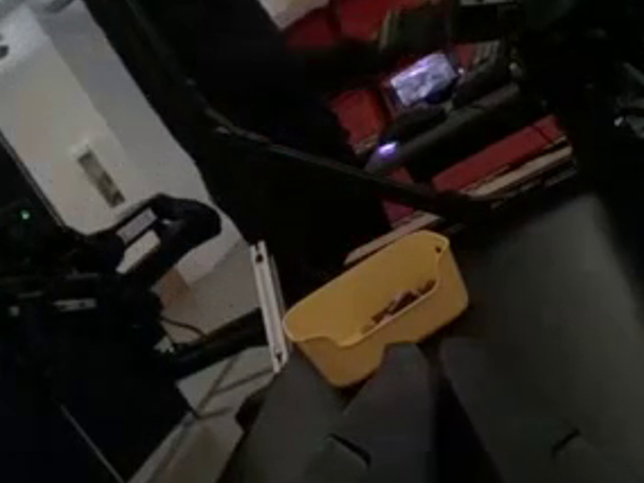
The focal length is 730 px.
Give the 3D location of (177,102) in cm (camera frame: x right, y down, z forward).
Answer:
(-15.4, -14.9, 79.9)

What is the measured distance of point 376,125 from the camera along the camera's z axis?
2.844 meters

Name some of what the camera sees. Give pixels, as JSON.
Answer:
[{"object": "yellow tray", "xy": [380, 314]}]

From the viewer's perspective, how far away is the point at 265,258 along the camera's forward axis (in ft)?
2.710

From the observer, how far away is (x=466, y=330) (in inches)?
22.76

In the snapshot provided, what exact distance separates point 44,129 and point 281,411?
511.5 centimetres

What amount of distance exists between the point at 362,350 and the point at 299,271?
261 millimetres

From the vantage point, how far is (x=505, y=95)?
1048 mm

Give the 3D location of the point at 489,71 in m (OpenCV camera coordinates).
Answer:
(0.254, -0.257, 1.106)

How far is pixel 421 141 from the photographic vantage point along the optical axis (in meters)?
1.109

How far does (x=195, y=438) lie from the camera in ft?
10.655

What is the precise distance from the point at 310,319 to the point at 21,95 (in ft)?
16.916

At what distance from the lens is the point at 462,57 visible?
148.2 centimetres

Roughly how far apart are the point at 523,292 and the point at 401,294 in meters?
0.132

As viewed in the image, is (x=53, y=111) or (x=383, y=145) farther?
(x=53, y=111)

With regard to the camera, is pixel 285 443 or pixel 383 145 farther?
pixel 383 145

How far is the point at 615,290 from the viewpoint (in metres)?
0.500

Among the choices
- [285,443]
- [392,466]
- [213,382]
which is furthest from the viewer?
[213,382]
